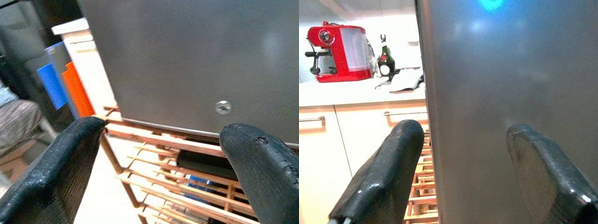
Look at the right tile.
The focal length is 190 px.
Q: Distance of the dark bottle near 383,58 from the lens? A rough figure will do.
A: The camera is separated from the dark bottle near 383,58 by 105 centimeters.
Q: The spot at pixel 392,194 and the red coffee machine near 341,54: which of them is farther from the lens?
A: Of the spot at pixel 392,194 and the red coffee machine near 341,54, the one farther from the camera is the red coffee machine near 341,54.
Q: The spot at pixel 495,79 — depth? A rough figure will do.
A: Along the camera's viewing axis, the spot at pixel 495,79 is 23 centimeters out.
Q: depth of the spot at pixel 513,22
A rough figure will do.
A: The spot at pixel 513,22 lies at roughly 21 centimeters from the camera.
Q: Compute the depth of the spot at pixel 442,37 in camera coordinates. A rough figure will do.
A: The spot at pixel 442,37 sits 22 centimeters from the camera.
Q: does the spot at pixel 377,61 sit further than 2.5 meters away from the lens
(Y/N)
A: N
